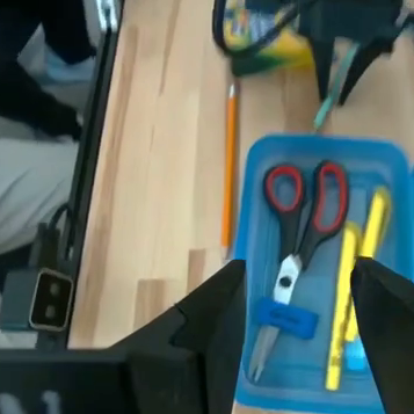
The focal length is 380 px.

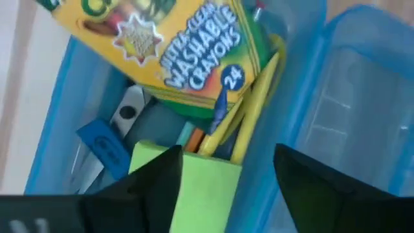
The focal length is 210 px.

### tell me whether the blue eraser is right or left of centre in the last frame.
left

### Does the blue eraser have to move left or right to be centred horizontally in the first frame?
left

